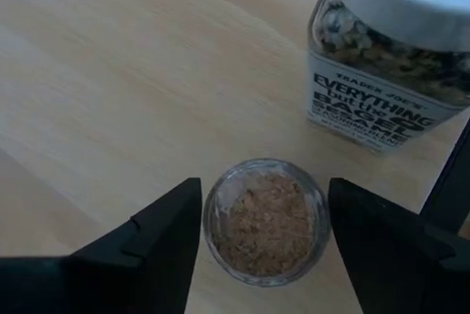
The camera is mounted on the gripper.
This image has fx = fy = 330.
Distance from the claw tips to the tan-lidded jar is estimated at 1.7 centimetres.
